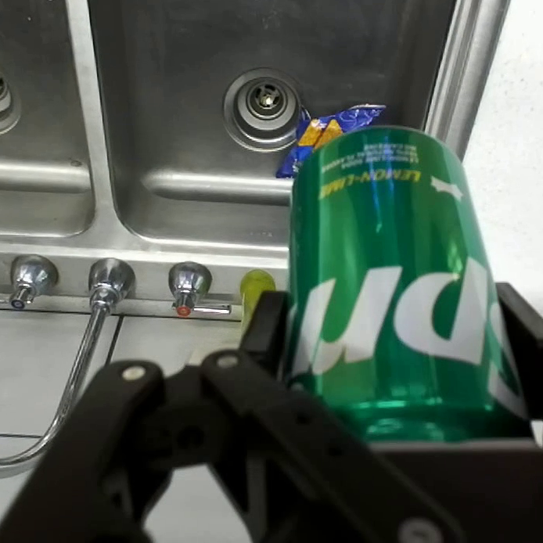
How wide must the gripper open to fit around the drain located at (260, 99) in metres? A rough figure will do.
Just about 0.10 metres.

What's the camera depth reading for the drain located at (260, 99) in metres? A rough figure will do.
It's roughly 0.79 metres from the lens.

